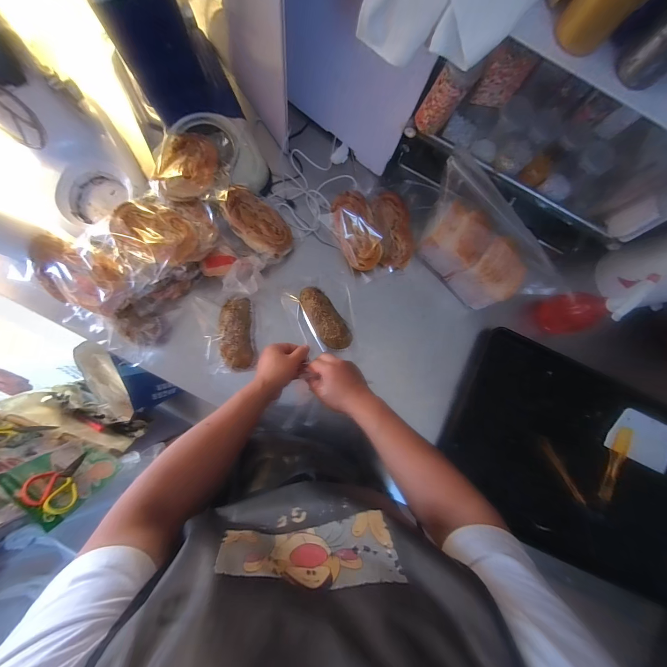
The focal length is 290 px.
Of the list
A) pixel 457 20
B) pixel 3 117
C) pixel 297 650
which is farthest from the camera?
pixel 3 117

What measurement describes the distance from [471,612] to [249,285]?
1.780 ft

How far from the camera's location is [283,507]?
0.337 metres

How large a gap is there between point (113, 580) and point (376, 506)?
9.49 inches

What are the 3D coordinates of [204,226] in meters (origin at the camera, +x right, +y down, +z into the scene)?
(-0.244, -0.203, 0.558)

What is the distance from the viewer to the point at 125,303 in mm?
546

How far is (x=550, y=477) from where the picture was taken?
0.651 metres

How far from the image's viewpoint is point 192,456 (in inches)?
15.12

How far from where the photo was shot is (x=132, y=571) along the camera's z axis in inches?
9.81

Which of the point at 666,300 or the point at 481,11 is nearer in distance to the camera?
the point at 481,11

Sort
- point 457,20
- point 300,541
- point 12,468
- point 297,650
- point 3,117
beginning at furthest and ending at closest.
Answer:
point 12,468
point 3,117
point 457,20
point 300,541
point 297,650

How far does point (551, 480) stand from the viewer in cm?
65.0

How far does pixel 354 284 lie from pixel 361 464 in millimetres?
386

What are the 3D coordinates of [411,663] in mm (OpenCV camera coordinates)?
(50, 213, 190)

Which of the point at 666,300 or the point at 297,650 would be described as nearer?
the point at 297,650

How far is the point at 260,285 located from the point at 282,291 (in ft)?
0.169

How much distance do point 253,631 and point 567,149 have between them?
78.4cm

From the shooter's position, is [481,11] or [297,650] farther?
[481,11]

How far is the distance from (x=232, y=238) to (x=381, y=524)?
1.824 feet

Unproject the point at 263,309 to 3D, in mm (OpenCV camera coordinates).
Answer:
(-155, -52, 652)

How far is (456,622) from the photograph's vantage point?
221 mm

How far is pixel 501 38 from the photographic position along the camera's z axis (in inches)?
13.24

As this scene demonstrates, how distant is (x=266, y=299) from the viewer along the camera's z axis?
654 mm
